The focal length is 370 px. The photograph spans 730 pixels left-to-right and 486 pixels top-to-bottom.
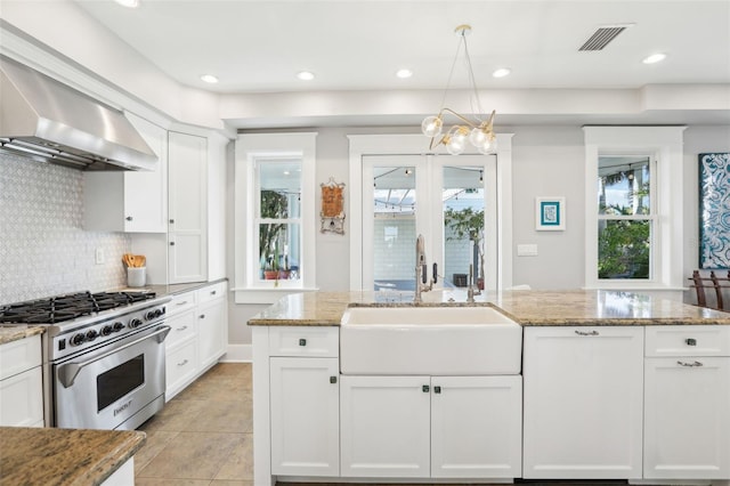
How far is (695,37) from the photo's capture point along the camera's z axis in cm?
259

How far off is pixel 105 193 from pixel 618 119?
456 centimetres

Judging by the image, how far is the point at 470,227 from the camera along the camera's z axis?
3.94 meters

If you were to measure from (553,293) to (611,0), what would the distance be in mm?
1842

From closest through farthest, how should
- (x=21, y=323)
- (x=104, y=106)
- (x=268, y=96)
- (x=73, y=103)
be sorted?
1. (x=21, y=323)
2. (x=73, y=103)
3. (x=104, y=106)
4. (x=268, y=96)

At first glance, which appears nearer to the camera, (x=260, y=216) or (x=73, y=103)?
(x=73, y=103)

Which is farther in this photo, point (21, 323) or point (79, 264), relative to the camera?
point (79, 264)

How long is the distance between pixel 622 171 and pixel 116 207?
4804 mm

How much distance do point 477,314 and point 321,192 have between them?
7.19 feet

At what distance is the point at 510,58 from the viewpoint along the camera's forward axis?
2887 millimetres

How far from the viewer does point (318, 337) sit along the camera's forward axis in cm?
181

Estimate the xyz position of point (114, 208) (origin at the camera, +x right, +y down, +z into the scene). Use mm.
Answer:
(-1901, -264, 2820)

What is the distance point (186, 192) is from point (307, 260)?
4.30 ft

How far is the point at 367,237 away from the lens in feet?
12.8

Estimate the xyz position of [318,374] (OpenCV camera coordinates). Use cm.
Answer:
(-22, 64, 180)

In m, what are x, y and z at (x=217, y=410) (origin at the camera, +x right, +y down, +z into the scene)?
(-1.12, 1.26, 2.81)

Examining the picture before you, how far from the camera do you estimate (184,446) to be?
2.32m

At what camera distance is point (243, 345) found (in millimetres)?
3898

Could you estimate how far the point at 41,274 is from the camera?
8.00 feet

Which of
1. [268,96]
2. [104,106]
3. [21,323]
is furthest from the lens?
[268,96]

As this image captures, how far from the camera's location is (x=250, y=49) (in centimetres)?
275

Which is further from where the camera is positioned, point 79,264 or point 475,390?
point 79,264

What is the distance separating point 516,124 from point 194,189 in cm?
322
